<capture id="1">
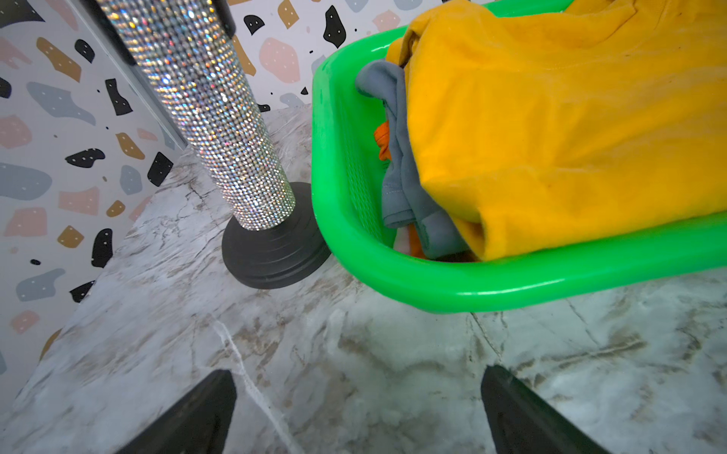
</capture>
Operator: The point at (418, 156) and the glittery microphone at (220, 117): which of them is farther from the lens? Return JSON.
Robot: {"value": "point at (418, 156)"}
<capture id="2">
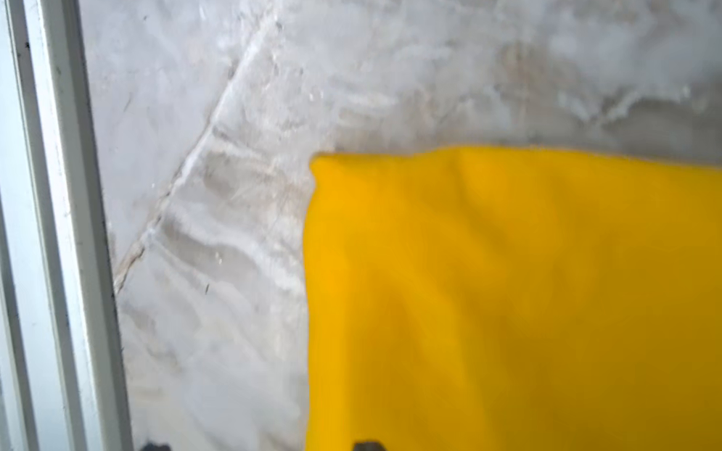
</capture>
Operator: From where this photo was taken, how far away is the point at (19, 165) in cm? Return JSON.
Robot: {"value_cm": 18}
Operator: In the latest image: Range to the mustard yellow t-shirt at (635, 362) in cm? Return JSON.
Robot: {"value_cm": 13}
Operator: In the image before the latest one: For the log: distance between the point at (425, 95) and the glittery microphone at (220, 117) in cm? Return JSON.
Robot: {"value_cm": 12}
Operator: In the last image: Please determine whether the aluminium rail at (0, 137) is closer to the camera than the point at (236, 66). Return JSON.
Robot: {"value": false}
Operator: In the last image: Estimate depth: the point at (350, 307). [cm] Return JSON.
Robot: {"value_cm": 15}
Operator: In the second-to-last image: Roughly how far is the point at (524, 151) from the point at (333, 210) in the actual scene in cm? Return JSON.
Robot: {"value_cm": 10}
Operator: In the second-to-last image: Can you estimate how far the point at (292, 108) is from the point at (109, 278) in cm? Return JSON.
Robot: {"value_cm": 31}
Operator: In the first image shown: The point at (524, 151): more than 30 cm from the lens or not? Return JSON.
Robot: {"value": false}
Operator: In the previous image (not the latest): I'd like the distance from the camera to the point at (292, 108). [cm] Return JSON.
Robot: {"value_cm": 41}
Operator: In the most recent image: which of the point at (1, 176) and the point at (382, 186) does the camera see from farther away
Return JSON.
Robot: {"value": "point at (1, 176)"}
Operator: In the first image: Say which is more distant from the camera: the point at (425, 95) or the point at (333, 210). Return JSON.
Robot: {"value": "point at (425, 95)"}
